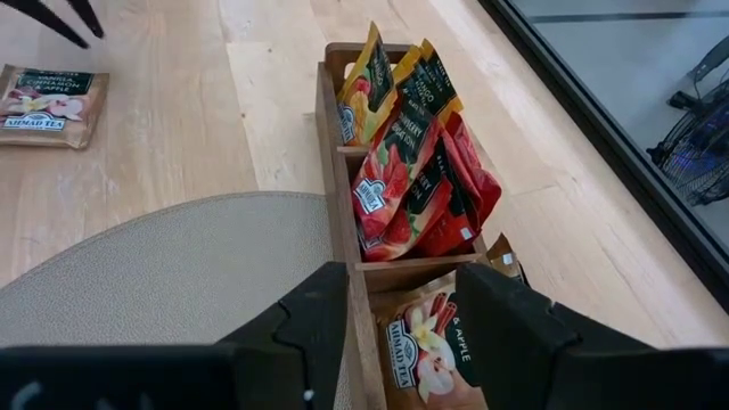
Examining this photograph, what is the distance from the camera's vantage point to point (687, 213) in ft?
0.949

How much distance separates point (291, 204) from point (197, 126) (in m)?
0.099

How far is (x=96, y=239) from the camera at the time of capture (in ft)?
0.722

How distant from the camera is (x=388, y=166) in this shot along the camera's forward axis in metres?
0.201

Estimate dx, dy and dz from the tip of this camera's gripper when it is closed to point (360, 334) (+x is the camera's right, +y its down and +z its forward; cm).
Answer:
(-1.3, 4.0, 6.0)

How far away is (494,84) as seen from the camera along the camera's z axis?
1.199ft

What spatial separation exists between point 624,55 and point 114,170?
104.38 inches

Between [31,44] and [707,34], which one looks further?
[707,34]

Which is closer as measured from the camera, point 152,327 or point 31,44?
point 152,327

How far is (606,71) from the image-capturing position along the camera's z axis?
2003 mm

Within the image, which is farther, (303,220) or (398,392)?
(303,220)

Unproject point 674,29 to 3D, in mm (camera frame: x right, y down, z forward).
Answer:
(2018, -1161, 2393)

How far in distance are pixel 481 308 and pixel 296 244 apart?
0.170 metres

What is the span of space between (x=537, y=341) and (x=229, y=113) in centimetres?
28.4

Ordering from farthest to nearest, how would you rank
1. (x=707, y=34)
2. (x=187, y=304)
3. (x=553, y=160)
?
1. (x=707, y=34)
2. (x=553, y=160)
3. (x=187, y=304)

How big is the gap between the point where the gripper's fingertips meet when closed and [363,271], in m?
0.078

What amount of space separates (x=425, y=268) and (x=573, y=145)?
0.233 m

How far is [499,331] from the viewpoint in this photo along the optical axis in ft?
0.254

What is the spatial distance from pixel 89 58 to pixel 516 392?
1.238ft

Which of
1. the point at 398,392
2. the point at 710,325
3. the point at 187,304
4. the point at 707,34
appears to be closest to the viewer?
the point at 398,392

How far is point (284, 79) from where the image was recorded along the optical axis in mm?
323

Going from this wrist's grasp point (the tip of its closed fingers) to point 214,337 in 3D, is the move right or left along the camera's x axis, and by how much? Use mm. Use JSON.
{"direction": "left", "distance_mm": 94}

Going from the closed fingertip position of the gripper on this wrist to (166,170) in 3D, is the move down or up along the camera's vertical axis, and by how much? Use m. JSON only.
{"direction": "up", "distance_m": 0.043}

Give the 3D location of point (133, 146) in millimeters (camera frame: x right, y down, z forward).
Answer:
(-166, -43, 260)

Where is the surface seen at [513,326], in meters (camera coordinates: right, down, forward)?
(0.029, 0.023, 0.071)

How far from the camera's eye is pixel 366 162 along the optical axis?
8.76 inches

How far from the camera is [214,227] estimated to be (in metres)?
0.237
